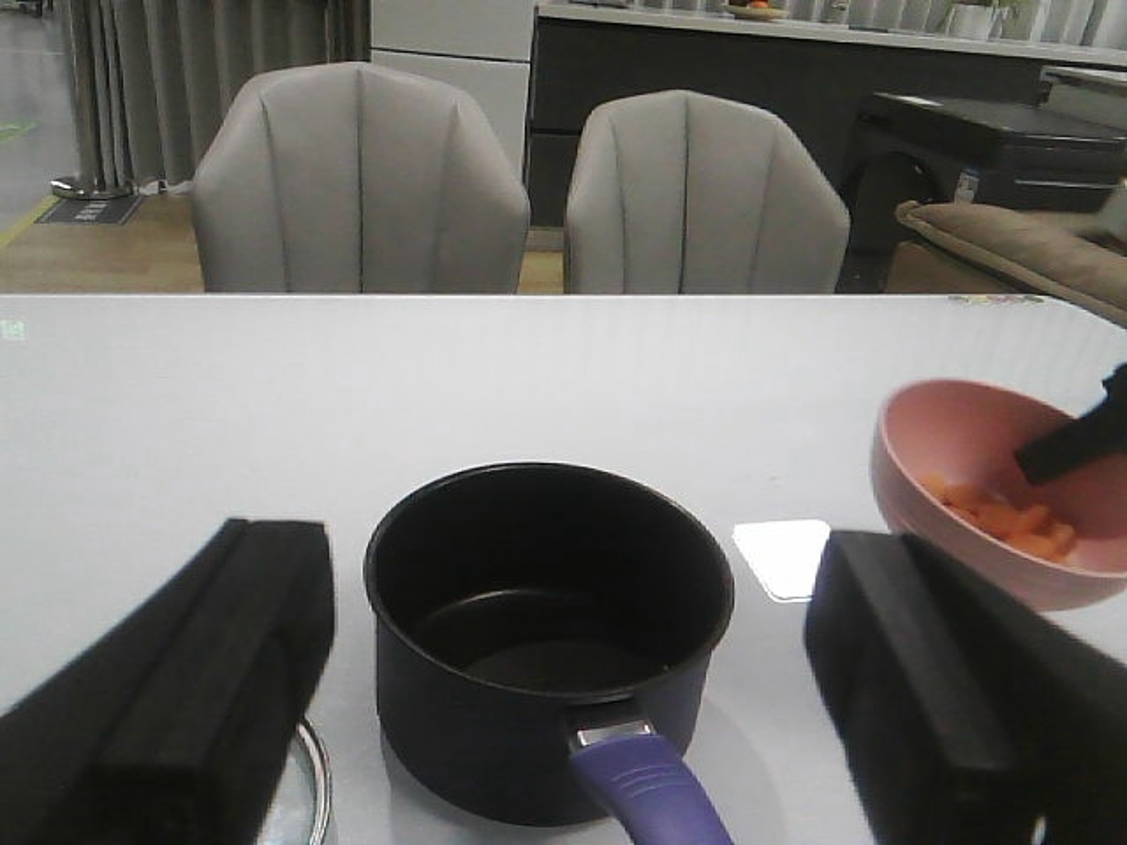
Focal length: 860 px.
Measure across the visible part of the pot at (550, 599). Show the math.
Actual size ~ 14.4 cm
Edges: (377, 652), (709, 654)
Apparent size = sqrt((709 - 377)**2 + (654 - 652)**2) = 332 px
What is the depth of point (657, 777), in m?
0.293
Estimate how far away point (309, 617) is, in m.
0.095
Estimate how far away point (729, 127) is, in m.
1.404
